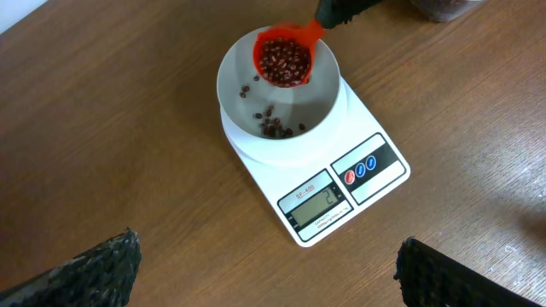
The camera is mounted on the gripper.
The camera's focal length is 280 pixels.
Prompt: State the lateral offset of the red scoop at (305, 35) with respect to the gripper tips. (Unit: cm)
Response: right: 2.8 centimeters

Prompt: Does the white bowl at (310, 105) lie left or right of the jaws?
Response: right

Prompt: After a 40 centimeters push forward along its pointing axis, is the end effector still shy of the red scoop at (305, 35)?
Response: no

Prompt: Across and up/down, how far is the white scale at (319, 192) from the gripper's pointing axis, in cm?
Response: right: 5.2 centimeters, down: 10.3 centimeters

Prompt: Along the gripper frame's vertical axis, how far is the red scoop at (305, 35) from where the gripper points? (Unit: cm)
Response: up: 5.9 centimeters

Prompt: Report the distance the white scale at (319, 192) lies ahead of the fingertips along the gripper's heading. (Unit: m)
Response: 0.189 meters

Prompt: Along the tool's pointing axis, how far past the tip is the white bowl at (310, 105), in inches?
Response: 8.8 inches

